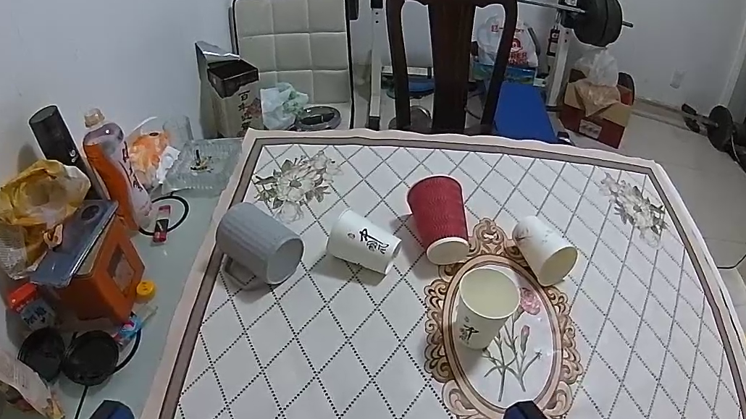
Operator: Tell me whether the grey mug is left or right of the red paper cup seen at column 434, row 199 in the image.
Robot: left
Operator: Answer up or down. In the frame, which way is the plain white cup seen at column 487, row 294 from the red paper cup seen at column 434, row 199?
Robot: down
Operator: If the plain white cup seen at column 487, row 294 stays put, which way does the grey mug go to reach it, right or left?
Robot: right
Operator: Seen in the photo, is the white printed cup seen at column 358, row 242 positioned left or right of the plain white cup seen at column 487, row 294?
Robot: left
